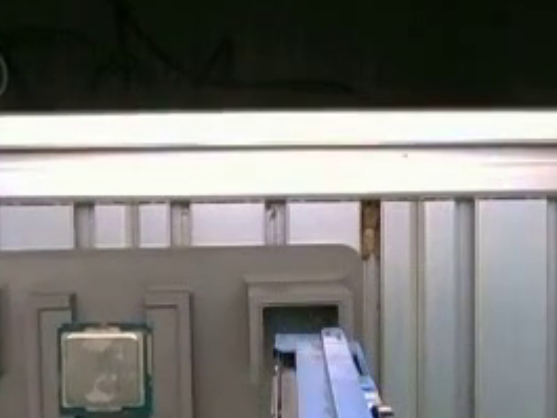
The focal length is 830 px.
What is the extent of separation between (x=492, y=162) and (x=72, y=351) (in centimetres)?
19.0

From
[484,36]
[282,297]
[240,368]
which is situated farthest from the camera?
[484,36]

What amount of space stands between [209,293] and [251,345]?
27 millimetres

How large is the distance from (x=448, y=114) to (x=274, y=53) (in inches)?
33.67

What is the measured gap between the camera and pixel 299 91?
3.890ft

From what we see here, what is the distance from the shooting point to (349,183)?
0.351 meters

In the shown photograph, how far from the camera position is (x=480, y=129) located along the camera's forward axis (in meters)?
0.350

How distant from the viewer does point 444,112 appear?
0.350 m

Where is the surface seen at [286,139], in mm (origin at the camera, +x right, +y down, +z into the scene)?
(4, -29, 349)

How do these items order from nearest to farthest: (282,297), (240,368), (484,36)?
(282,297)
(240,368)
(484,36)

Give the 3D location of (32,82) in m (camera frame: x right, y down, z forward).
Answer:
(-0.348, -0.178, 1.178)

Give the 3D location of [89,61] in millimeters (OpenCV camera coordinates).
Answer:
(-267, -208, 1178)

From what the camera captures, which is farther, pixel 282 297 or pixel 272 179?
pixel 272 179

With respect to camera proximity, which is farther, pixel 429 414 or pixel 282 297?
pixel 429 414

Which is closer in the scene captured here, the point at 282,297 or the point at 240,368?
the point at 282,297

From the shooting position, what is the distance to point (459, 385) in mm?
356

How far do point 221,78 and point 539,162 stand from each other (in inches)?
34.15

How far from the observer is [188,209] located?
0.349 m

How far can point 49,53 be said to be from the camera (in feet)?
3.859

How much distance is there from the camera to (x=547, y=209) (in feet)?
1.160

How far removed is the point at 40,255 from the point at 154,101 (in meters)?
0.862

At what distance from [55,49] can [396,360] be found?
945 millimetres

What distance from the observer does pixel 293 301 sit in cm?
32.0
